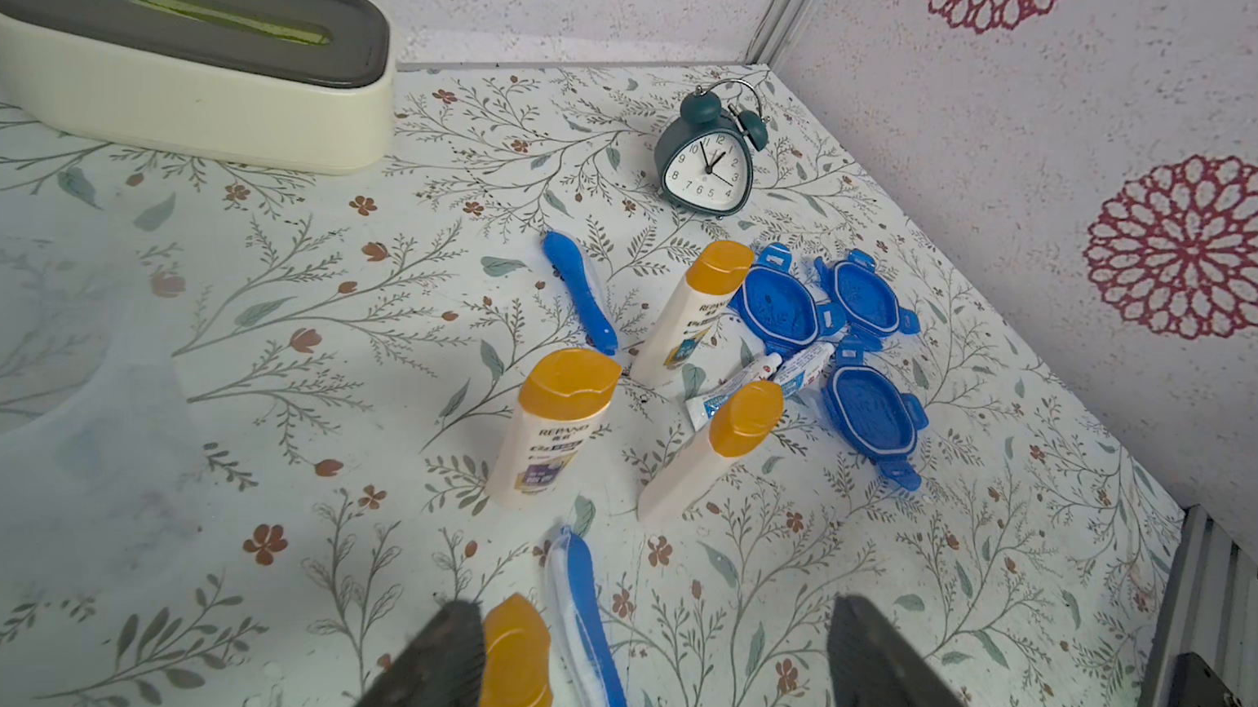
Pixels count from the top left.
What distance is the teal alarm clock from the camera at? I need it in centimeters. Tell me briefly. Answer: From where the picture was taken, the teal alarm clock is about 47.1 cm away.
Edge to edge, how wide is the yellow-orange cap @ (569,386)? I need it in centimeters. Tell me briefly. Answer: The true width of the yellow-orange cap @ (569,386) is 3.4 cm.
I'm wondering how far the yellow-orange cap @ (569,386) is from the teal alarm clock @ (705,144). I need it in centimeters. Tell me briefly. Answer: The straight-line distance between the teal alarm clock @ (705,144) and the yellow-orange cap @ (569,386) is 30.2 cm.
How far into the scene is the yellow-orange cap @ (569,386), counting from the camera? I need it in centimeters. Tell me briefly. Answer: The z-distance from the camera to the yellow-orange cap @ (569,386) is 22.8 cm.
